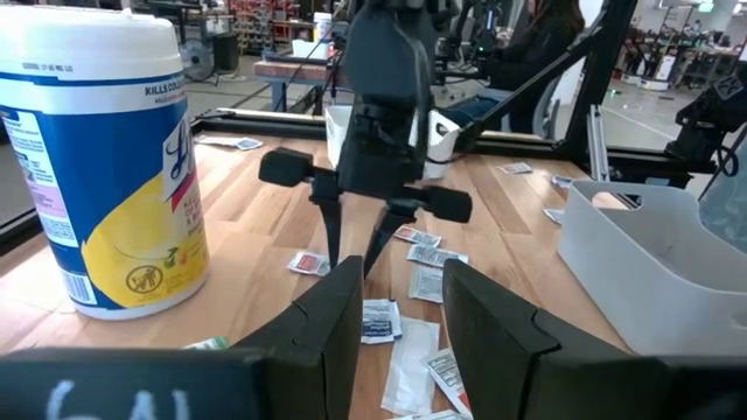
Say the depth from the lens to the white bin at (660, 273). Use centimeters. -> 27.1 cm
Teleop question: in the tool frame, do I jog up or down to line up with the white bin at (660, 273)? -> down
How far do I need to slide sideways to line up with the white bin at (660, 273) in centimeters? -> 19.5 cm to the right
